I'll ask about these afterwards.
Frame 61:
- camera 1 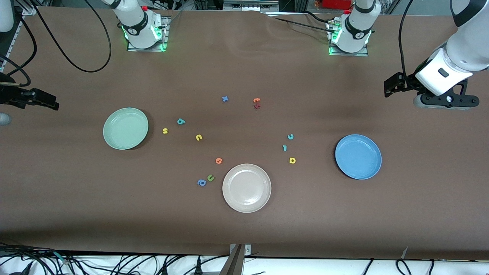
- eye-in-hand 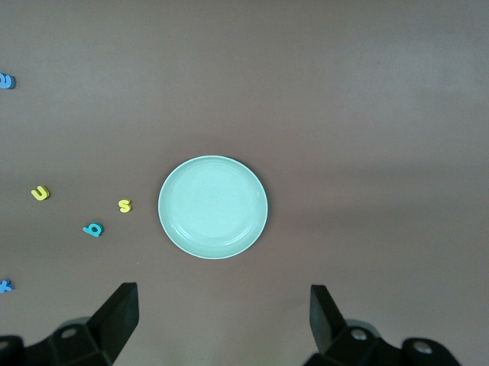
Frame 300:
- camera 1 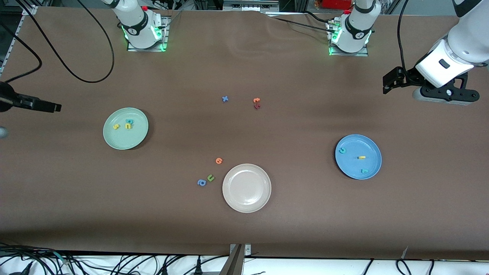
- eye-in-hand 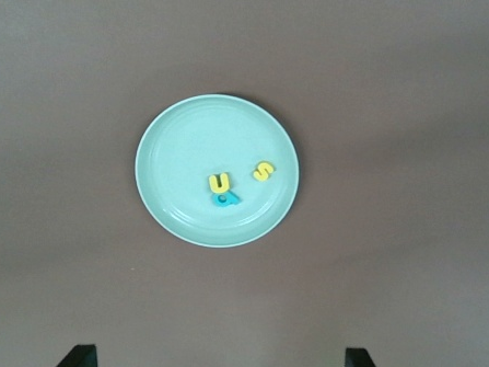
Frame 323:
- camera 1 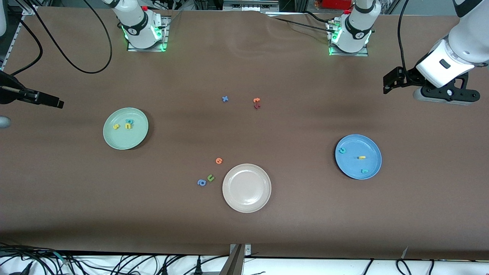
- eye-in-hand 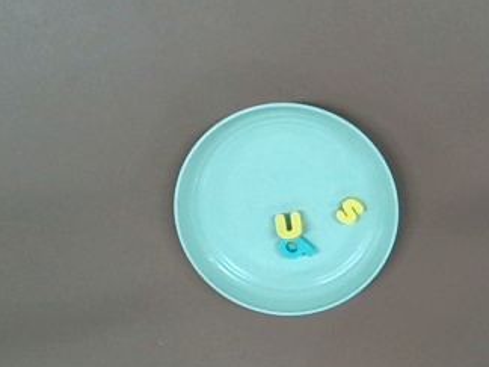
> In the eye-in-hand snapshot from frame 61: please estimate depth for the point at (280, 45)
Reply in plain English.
Its depth is about 49.3 cm.
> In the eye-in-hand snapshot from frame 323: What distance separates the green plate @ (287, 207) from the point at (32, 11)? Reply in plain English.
27.0 cm or so.
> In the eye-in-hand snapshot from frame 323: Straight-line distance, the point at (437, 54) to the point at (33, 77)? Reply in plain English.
approx 34.6 cm
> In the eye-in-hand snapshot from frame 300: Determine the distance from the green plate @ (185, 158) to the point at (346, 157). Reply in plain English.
Looks like 20.0 cm.
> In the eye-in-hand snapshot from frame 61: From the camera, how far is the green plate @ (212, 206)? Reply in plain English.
I'd estimate 55.5 cm.
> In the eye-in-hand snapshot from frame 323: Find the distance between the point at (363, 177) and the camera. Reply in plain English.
About 51.2 cm.
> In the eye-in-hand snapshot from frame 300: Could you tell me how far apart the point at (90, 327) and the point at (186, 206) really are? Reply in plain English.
About 26.4 cm.
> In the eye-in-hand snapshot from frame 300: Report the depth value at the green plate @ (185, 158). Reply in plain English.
Roughly 52.9 cm from the viewpoint.
